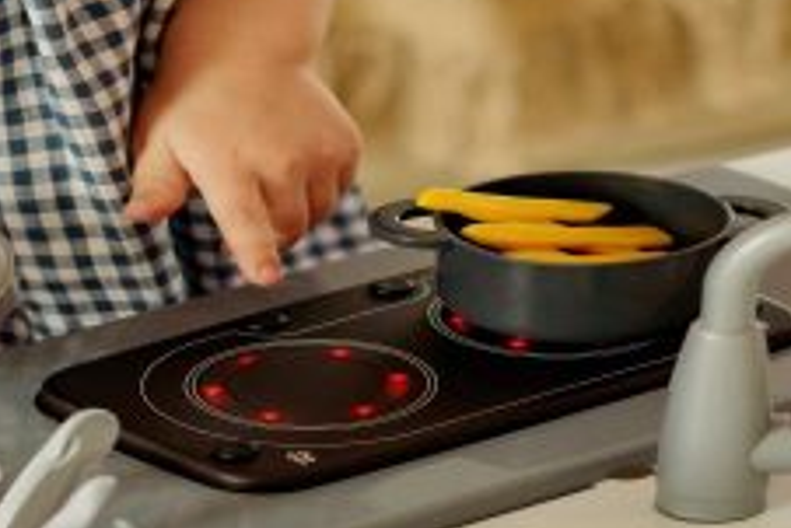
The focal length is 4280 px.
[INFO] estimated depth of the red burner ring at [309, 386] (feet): 4.5
